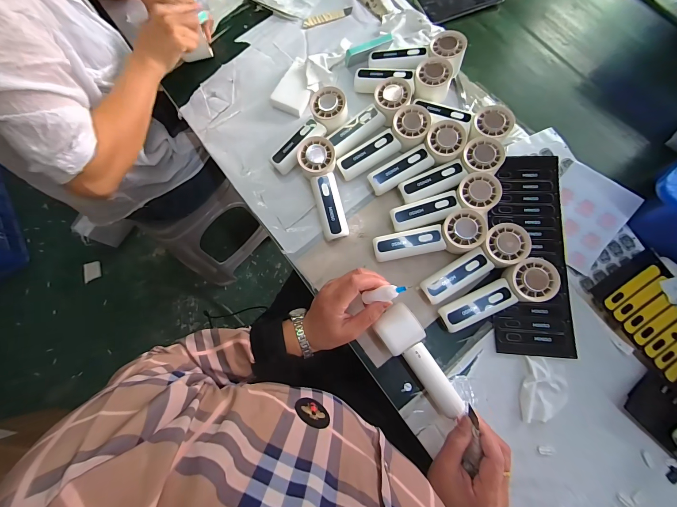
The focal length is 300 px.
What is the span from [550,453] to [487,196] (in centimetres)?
35.2

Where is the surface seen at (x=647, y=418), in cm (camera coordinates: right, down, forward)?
(40.1, 21.5, 39.0)

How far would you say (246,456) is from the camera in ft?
0.644

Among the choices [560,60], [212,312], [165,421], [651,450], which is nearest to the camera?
[165,421]

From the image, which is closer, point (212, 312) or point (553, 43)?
point (553, 43)

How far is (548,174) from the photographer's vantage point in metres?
0.476

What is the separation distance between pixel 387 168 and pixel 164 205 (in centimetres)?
50.6

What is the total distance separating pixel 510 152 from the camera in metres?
0.500

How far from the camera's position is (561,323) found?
16.72 inches

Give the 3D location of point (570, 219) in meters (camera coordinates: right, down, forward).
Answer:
(0.355, -0.052, 0.459)

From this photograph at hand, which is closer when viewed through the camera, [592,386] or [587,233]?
[592,386]

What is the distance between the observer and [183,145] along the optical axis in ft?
2.103

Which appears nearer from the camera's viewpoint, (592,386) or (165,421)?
(165,421)

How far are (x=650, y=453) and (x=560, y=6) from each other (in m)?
0.777

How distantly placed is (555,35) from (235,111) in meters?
0.616

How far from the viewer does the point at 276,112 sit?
53.3 centimetres

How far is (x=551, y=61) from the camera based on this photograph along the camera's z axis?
556 millimetres

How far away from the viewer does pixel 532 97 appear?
1.897ft

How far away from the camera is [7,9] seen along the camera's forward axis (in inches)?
12.44

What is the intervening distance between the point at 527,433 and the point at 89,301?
4.816 ft

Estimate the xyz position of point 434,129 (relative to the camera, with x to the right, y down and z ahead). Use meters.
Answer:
(0.146, -0.190, 0.456)

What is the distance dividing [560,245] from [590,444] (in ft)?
0.884

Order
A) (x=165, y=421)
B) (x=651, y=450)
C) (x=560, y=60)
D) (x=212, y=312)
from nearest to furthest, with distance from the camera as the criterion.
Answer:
(x=165, y=421) → (x=651, y=450) → (x=560, y=60) → (x=212, y=312)
